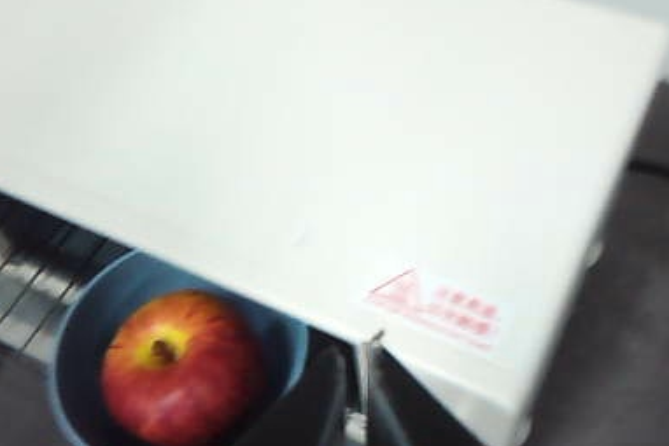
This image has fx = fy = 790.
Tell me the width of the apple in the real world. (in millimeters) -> 71
